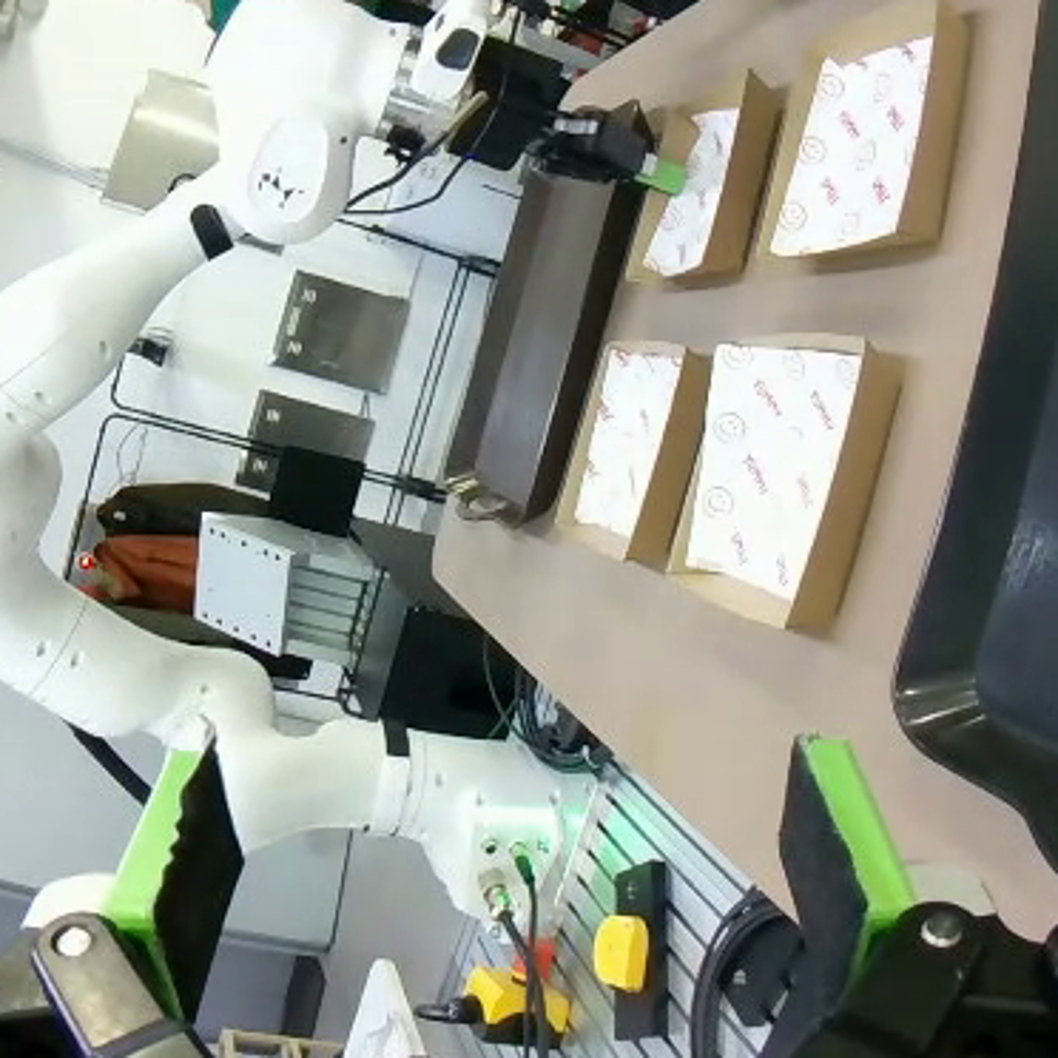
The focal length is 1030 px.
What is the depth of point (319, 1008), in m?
4.371
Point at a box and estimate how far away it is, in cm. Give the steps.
Position in the image: (817, 425)
Opposite edges: (750, 615), (814, 335)
Apparent span = √((814 − 750)² + (615 − 335)²) = 287 px
Real span ≈ 15.0 cm
Depth = focal length × real span ÷ apparent span = 1030 × 15.0 ÷ 287 = 53.8 cm
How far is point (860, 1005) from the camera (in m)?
0.092
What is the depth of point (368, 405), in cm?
434.0
